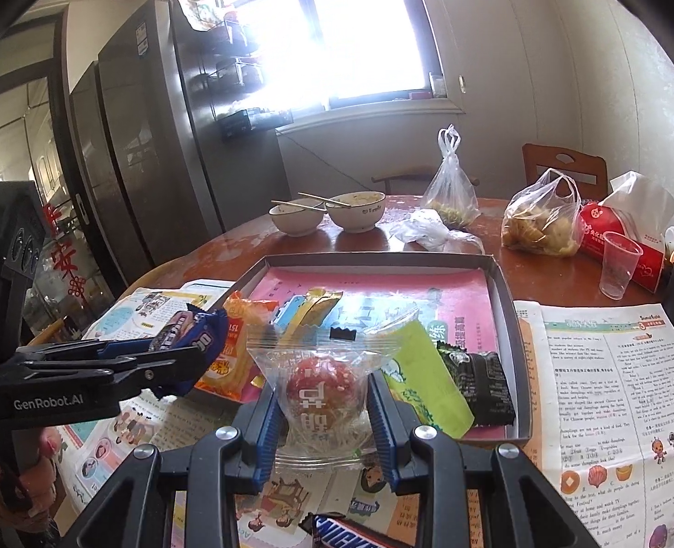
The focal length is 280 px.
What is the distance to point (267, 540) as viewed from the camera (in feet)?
0.366

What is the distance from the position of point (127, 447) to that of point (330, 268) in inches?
12.53

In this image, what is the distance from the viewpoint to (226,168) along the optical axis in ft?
3.251

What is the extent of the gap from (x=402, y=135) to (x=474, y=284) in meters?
1.124

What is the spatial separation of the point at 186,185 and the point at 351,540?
102.8 cm

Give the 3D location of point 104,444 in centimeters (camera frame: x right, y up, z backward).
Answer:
(-23.7, -16.4, -17.3)

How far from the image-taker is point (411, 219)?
408 millimetres

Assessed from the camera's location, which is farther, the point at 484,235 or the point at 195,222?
the point at 195,222

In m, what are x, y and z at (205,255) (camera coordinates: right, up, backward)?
(-0.292, 0.047, -0.583)

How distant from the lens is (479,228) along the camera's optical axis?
468 millimetres

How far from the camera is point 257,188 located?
1.195 meters

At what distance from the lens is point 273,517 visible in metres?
0.127

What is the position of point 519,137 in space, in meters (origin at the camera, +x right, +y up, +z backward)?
(0.823, 0.643, -0.978)

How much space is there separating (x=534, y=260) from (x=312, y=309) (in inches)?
13.14

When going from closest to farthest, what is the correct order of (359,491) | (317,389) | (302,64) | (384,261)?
(317,389)
(359,491)
(384,261)
(302,64)

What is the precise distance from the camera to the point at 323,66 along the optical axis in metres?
1.161

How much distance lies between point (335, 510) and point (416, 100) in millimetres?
1386

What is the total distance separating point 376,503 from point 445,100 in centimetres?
136.9

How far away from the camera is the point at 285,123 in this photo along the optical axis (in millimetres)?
1128

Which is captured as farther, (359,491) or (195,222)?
(195,222)

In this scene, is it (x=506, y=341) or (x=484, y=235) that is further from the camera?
(x=484, y=235)

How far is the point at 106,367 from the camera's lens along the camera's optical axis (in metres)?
0.090

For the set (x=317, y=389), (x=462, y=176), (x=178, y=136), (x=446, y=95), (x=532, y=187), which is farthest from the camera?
(x=446, y=95)
